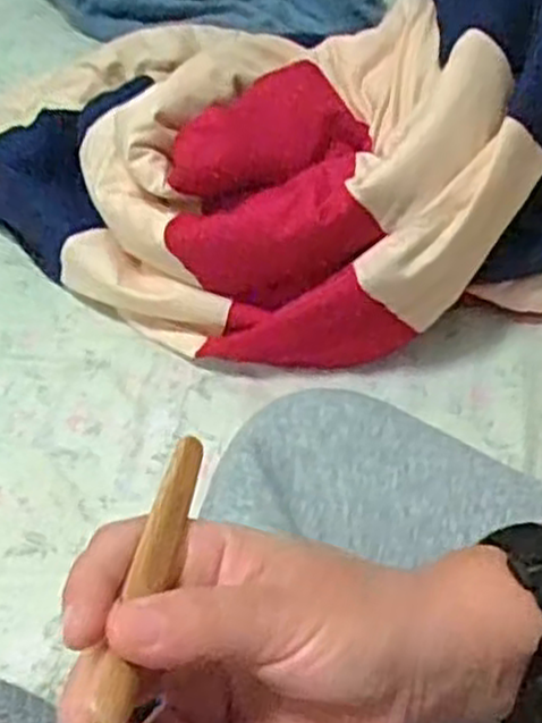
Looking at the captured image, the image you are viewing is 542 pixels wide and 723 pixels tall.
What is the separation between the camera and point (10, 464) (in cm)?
63.9

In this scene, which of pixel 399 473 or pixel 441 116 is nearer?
pixel 399 473

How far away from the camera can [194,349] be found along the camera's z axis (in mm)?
675

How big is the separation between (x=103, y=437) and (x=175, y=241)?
0.487ft

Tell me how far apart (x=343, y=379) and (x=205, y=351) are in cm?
10.4

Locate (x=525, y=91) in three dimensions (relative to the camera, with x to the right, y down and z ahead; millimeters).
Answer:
(184, -194, 655)

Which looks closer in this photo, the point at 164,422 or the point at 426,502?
the point at 426,502

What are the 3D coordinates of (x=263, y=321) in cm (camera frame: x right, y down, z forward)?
(-0.5, -2.8, 65.5)

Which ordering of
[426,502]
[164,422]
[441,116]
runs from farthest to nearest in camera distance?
[164,422] → [441,116] → [426,502]

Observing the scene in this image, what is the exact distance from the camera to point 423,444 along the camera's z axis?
0.470m

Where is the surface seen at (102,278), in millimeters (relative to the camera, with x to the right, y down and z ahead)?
(-125, -61, 686)

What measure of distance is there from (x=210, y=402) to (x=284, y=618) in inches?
16.04

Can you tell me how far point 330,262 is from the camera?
61.0cm

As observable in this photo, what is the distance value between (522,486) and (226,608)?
25.3cm

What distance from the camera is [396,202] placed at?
569 millimetres

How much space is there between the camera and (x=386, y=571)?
0.288 metres

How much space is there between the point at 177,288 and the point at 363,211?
0.165 m

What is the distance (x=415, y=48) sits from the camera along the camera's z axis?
645mm

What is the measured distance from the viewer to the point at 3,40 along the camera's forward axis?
0.979m

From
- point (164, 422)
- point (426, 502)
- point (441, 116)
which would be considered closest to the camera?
point (426, 502)

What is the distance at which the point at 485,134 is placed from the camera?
603 millimetres

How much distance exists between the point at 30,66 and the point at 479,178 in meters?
0.552
